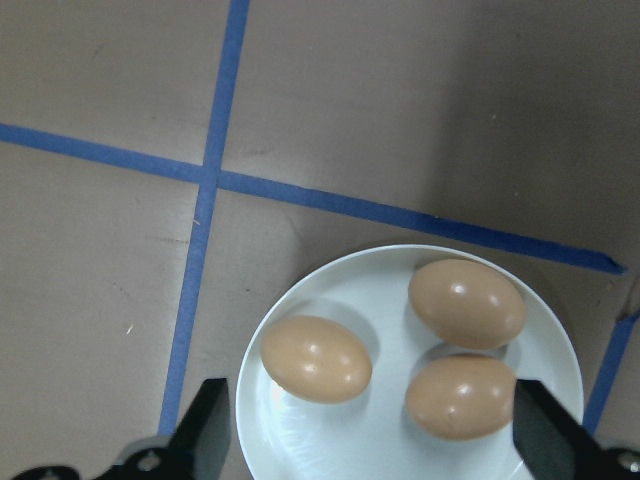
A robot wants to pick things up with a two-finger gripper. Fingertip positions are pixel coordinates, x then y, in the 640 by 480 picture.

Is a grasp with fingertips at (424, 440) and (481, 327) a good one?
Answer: No

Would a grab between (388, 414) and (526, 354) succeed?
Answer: Yes

